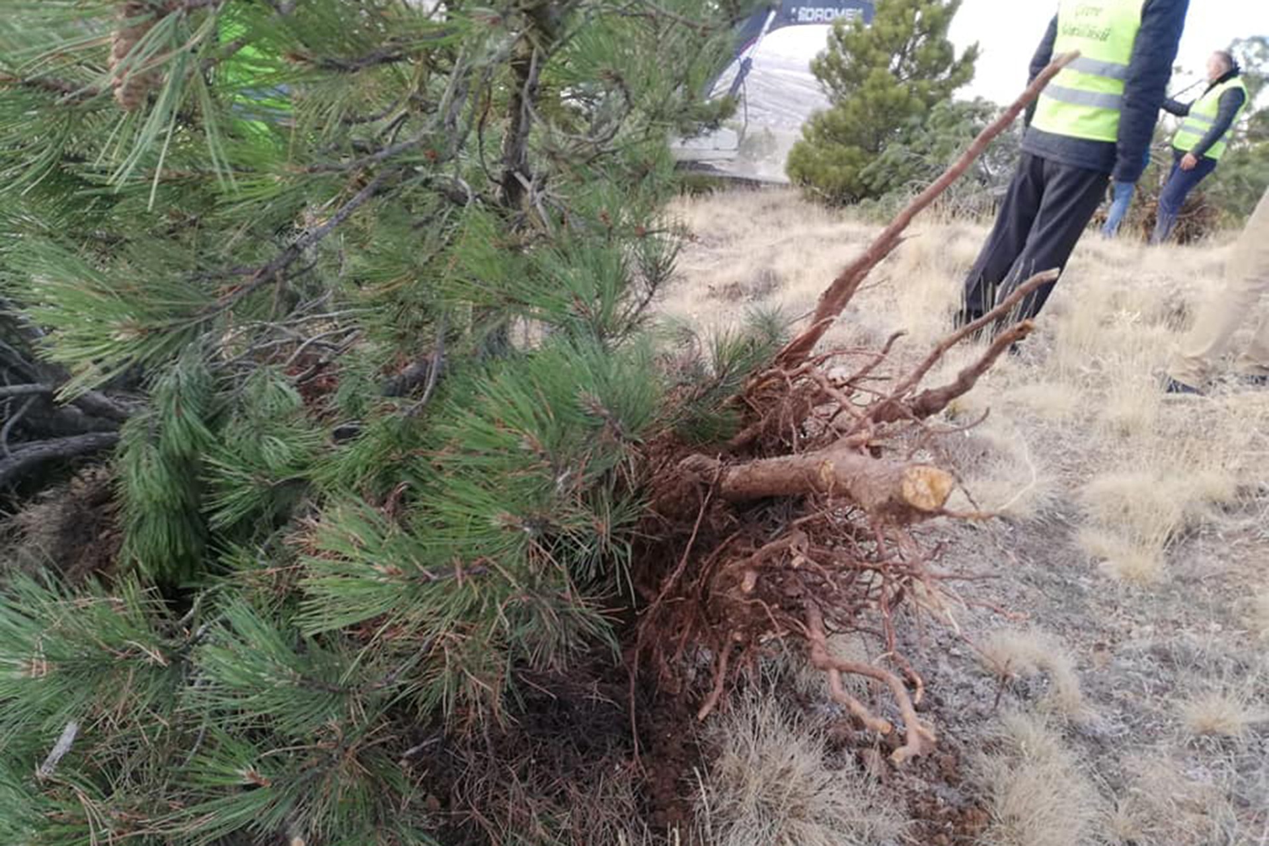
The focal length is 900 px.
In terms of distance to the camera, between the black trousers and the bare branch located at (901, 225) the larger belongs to the black trousers.
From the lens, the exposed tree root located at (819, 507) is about 5.1 feet away.
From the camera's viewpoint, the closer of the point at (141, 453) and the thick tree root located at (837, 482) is the thick tree root located at (837, 482).
